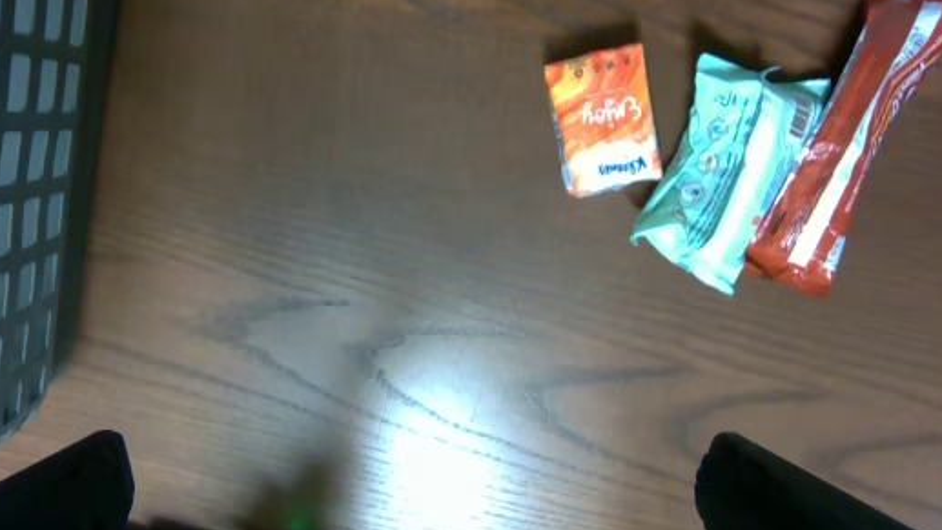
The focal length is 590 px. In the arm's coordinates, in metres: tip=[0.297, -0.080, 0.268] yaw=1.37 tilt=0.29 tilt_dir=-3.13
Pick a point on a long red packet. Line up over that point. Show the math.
Long red packet: pixel (921, 10)
Spot straight below the gripper: (439, 232)
Error right in the image ~ 0.243 m
Error up in the image ~ 0.125 m
Image right, in the arm's axes = (cos(yaw), sin(yaw)) = (cos(1.37), sin(1.37)) = (0.199, 0.980)
Image up, in the arm's axes = (-sin(yaw), cos(yaw)) = (-0.980, 0.199)
Move = error right * image right + error up * image up = 0.243 * (0.199, 0.980) + 0.125 * (-0.980, 0.199) = (-0.074, 0.263) m
Goal = tip + move = (0.297, -0.080) + (-0.074, 0.263) = (0.223, 0.183) m
Length of the move = sqrt((-0.074)**2 + 0.263**2) = 0.273 m
Lined up before moving (within 0.02 m)? 0.273 >= 0.02, so no
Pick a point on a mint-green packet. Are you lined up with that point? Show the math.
Mint-green packet: pixel (755, 119)
Spot straight below the gripper: (439, 232)
Error right in the image ~ 0.163 m
Error up in the image ~ 0.069 m
Image right, in the arm's axes = (cos(yaw), sin(yaw)) = (cos(1.37), sin(1.37)) = (0.199, 0.980)
Image up, in the arm's axes = (-sin(yaw), cos(yaw)) = (-0.980, 0.199)
Move = error right * image right + error up * image up = 0.163 * (0.199, 0.980) + 0.069 * (-0.980, 0.199) = (-0.035, 0.173) m
Goal = tip + move = (0.297, -0.080) + (-0.035, 0.173) = (0.262, 0.093) m
Length of the move = sqrt((-0.035)**2 + 0.173**2) = 0.177 m
Lined up (within 0.02 m)? 0.177 >= 0.02, so no
